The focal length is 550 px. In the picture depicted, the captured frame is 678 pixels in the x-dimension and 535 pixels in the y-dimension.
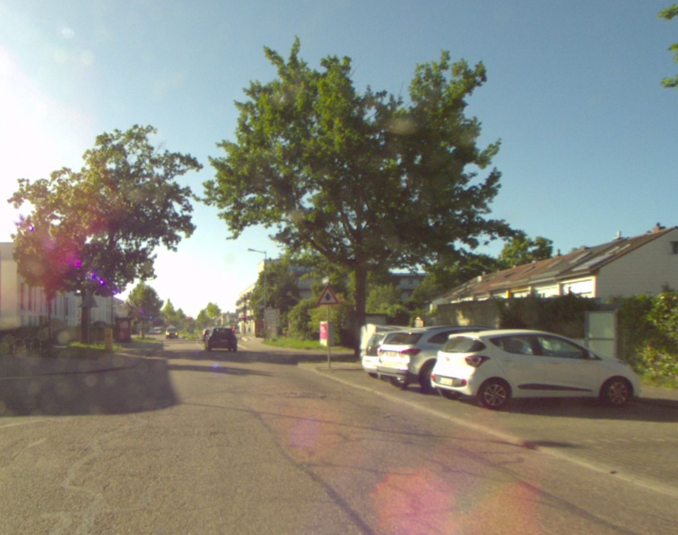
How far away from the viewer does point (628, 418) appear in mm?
12284

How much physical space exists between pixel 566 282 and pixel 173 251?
1225 inches

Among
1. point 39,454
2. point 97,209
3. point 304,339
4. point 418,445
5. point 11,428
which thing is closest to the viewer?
point 39,454

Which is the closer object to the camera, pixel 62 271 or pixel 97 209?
pixel 62 271

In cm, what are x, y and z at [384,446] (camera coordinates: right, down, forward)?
(61, 277, 890)

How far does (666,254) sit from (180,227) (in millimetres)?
33224

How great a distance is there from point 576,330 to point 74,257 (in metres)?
19.8

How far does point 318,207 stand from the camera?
19822mm

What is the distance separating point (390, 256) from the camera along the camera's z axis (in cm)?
2416

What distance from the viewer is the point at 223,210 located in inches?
1007

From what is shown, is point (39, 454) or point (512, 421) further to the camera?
point (512, 421)

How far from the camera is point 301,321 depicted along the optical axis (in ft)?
149

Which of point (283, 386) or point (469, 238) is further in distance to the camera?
point (469, 238)

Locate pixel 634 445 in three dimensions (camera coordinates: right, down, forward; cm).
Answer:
(440, 289, 1027)

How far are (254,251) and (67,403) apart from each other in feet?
138

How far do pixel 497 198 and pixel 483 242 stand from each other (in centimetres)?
221

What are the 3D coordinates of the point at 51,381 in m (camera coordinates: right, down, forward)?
(-8.11, 3.14, 14.03)

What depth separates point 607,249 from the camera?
5461 cm

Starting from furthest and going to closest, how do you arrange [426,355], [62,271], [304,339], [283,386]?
[304,339], [62,271], [283,386], [426,355]

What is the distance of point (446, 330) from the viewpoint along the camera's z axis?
2677 centimetres

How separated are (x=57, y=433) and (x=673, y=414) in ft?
40.0

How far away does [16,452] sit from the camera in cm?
619

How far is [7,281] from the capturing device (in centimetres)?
4105
